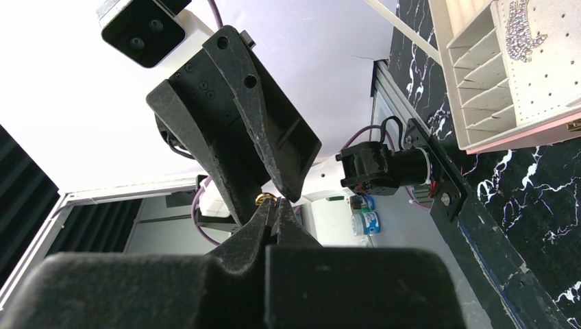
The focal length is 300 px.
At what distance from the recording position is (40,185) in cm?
263.6

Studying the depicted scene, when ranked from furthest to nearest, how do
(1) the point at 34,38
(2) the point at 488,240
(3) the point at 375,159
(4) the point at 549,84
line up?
(1) the point at 34,38 > (3) the point at 375,159 > (2) the point at 488,240 > (4) the point at 549,84

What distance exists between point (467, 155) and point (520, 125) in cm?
21.8

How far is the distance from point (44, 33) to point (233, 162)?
2.106 ft

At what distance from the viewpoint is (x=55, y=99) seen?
2.204ft

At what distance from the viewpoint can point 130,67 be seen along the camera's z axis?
2.095ft

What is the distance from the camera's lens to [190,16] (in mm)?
204

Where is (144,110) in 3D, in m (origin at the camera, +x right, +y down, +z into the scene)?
(-0.354, -0.139, 0.715)

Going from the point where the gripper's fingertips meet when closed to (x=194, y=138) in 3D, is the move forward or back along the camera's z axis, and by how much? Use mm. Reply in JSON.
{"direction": "forward", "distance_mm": 35}

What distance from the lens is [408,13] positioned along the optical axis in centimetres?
52.3

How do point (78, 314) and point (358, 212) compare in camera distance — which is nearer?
point (78, 314)

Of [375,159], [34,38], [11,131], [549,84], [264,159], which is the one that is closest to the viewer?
[264,159]

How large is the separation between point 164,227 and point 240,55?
10.664 feet

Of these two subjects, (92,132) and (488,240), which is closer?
(488,240)

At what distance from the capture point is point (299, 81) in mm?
725

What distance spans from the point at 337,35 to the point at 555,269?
561mm

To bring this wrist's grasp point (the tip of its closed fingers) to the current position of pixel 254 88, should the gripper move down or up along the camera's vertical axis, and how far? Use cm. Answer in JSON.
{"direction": "up", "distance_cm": 6.5}

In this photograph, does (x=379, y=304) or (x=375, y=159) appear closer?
(x=379, y=304)

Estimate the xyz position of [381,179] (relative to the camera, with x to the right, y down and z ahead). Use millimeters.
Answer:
(141, 18, 460)

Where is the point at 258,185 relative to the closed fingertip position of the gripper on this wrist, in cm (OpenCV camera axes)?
(-1.4, -0.5, 5.6)

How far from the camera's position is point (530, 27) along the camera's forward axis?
0.189 meters

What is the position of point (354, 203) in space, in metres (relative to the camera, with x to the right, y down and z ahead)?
(0.199, 0.114, 0.931)

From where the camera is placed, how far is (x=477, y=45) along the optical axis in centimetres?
24.0

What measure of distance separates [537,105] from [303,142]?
0.493 ft

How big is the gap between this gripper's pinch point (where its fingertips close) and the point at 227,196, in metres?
0.028

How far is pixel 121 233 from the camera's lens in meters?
3.042

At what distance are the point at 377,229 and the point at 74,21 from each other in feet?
2.821
